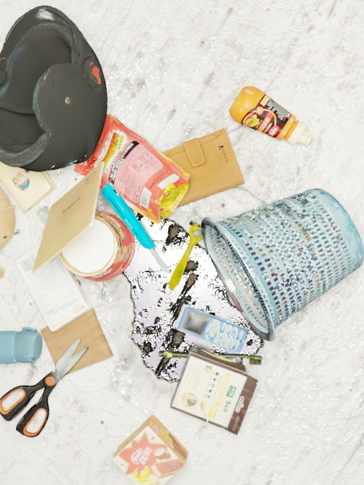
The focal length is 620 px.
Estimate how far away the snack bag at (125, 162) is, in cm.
111.7
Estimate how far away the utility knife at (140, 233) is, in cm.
112.4
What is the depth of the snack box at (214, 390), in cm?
109.7
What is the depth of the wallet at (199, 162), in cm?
111.5
